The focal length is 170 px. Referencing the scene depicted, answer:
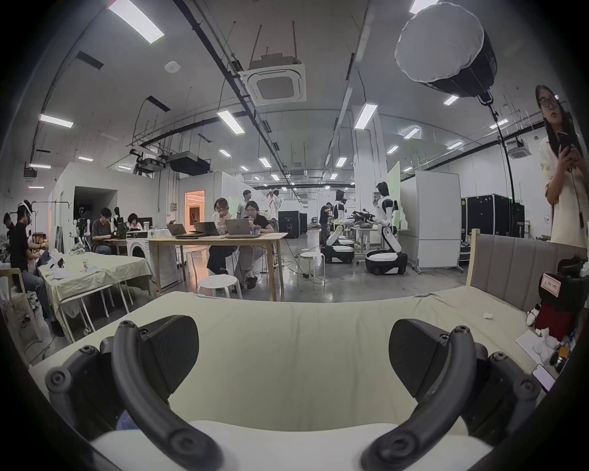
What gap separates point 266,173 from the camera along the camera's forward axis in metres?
8.494

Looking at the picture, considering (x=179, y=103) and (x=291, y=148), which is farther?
(x=291, y=148)

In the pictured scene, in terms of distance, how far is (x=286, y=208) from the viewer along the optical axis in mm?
8467

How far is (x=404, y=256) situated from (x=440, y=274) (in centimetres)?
78.6

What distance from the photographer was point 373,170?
207.95 inches

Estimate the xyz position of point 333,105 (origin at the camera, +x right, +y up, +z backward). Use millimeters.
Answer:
(1338, 4517, -4882)

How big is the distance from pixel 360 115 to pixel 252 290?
4.291m

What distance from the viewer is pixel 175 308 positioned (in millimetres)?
722

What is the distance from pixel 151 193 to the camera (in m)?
5.515

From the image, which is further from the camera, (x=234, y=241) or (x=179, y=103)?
(x=179, y=103)

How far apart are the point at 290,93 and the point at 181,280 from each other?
3752 mm

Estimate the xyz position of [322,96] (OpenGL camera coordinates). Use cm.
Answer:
(88.3, 447.9, -439.6)

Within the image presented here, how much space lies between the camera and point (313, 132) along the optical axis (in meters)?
6.757

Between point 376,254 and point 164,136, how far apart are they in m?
6.248

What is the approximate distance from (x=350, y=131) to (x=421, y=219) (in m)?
5.355

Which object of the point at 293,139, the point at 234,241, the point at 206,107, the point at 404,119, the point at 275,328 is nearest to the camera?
the point at 275,328

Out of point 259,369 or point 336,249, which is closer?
point 259,369

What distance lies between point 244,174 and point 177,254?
714.0 centimetres

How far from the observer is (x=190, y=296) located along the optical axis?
0.889 metres

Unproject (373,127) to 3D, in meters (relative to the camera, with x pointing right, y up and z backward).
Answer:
(2.790, 3.873, -5.067)

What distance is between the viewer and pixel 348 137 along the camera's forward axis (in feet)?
21.120

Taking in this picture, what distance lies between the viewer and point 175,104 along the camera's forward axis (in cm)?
384.6

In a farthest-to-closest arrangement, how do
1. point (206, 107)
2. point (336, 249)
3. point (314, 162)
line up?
point (314, 162) → point (206, 107) → point (336, 249)
